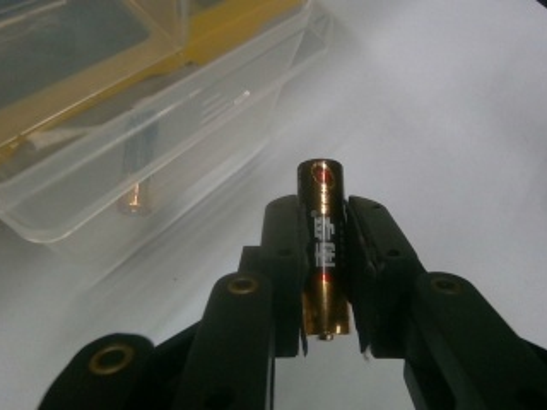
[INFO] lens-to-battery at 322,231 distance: 8.8 cm
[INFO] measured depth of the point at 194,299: 18.1 cm
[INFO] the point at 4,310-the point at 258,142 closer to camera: the point at 4,310
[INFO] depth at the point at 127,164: 9.6 cm
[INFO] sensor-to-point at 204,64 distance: 23.1 cm
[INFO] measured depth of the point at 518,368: 4.7 cm
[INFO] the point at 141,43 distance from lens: 20.4 cm
